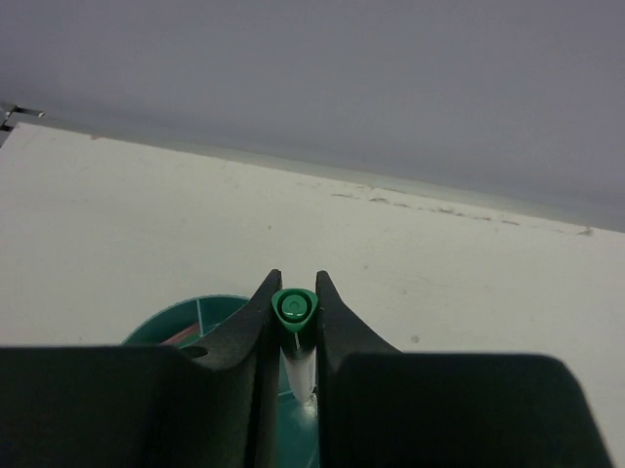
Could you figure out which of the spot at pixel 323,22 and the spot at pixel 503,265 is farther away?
the spot at pixel 503,265

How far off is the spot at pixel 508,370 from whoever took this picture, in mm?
40 mm.

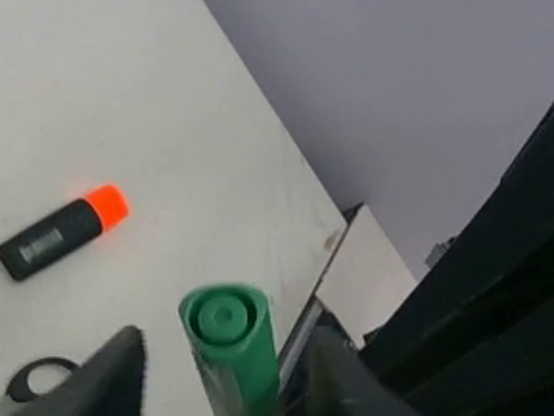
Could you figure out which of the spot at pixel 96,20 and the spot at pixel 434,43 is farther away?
the spot at pixel 434,43

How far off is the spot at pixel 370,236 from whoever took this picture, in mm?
821 mm.

